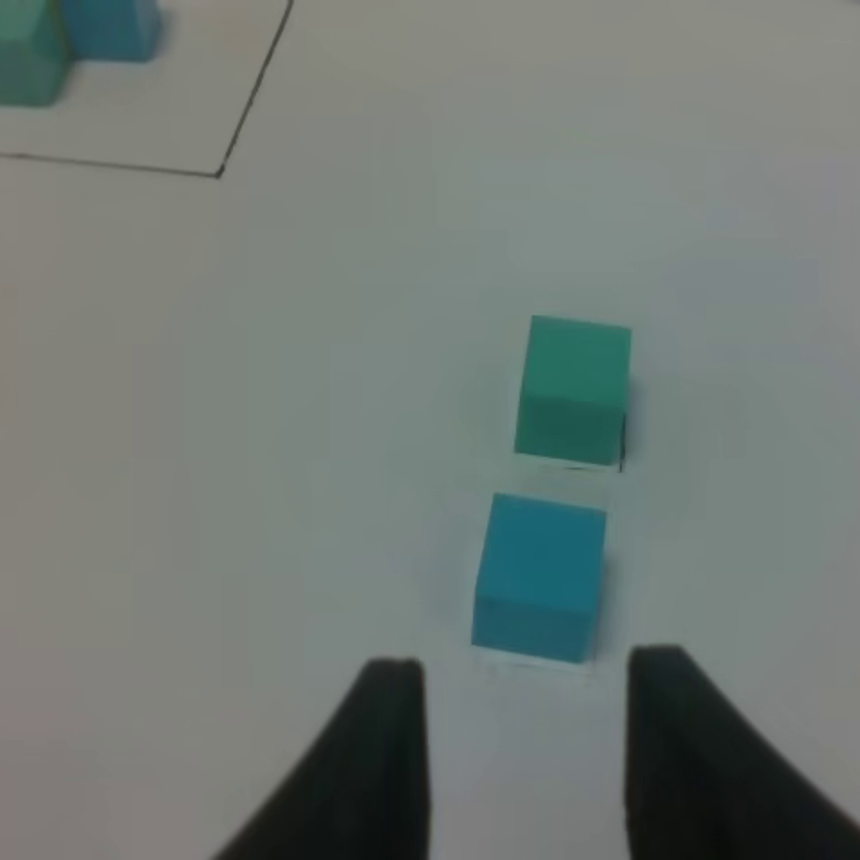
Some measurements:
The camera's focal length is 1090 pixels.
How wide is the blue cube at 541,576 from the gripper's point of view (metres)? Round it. Around 0.04 meters.
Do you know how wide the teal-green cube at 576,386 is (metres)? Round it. Around 0.04 meters.
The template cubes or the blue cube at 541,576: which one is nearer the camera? The blue cube.
